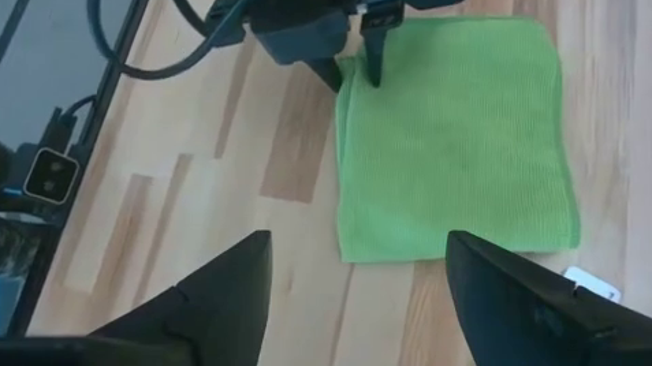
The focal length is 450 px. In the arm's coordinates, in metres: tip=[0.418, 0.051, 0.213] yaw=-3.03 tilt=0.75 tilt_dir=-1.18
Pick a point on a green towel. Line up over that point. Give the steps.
Green towel: pixel (454, 165)
Where the gripper would land: (412, 306)
Gap right in the picture ≈ 0.038 m
Gap up in the picture ≈ 0.100 m
Picture right, in the arm's axes = (cos(yaw), sin(yaw)) = (cos(-3.03), sin(-3.03)) = (-0.994, -0.111)
Picture up, in the arm's axes = (-sin(yaw), cos(yaw)) = (0.111, -0.994)
Move = gap right × picture right + gap up × picture up = 0.038 × (-0.994, -0.111) + 0.100 × (0.111, -0.994) = (-0.027, -0.104) m
Goal = tip + move = (0.418, 0.051) + (-0.027, -0.104) = (0.391, -0.053) m
Distance to move = √((-0.027)² + (-0.104)²) = 0.107 m
Lined up already (within 0.02 m)? 0.107 ≥ 0.02, so no
